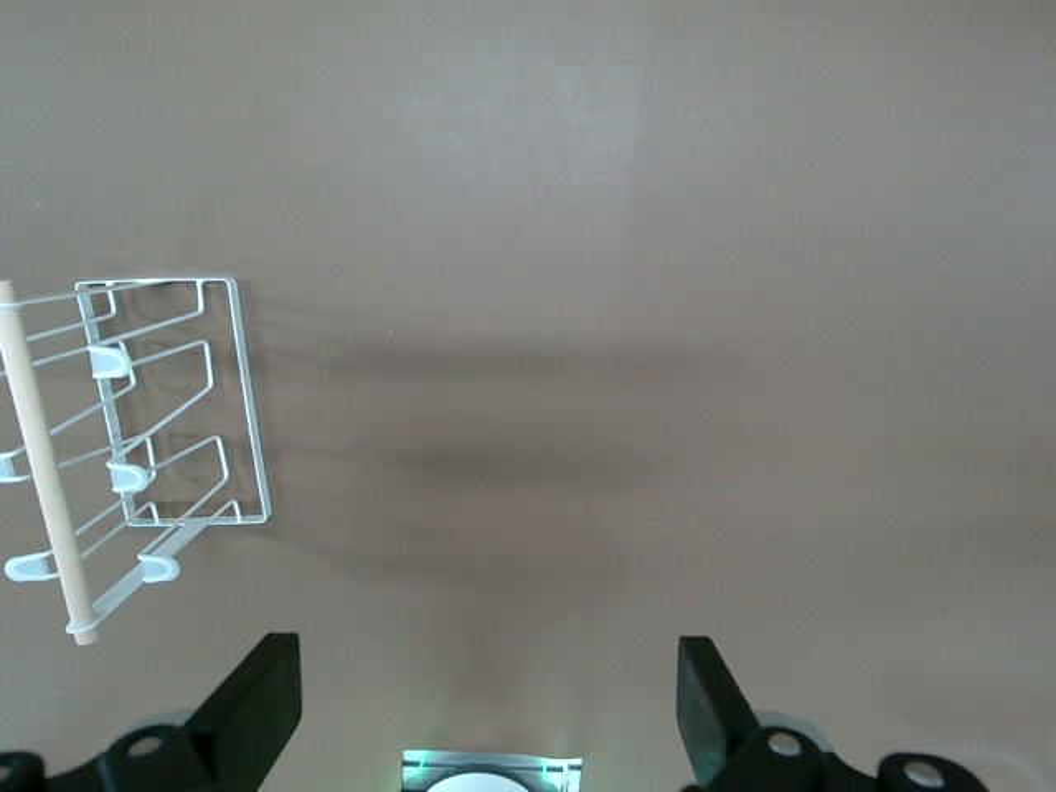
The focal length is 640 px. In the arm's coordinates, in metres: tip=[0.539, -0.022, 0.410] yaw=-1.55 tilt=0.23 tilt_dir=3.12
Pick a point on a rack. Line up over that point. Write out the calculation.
Rack: pixel (122, 477)
Where the gripper would land: (524, 327)
Error right in the picture ≈ -0.271 m
Error up in the picture ≈ -0.066 m
Picture right, in the arm's axes = (cos(yaw), sin(yaw)) = (cos(-1.55), sin(-1.55)) = (0.021, -1.000)
Picture up, in the arm's axes = (-sin(yaw), cos(yaw)) = (1.000, 0.021)
Move = error right × picture right + error up × picture up = -0.271 × (0.021, -1.000) + (-0.066) × (1.000, 0.021) = (-0.072, 0.270) m
Goal = tip + move = (0.539, -0.022) + (-0.072, 0.270) = (0.467, 0.248) m
Length of the move = √((-0.072)² + 0.270²) = 0.279 m
Lined up to begin with (within 0.02 m)? 0.279 ≥ 0.02, so no
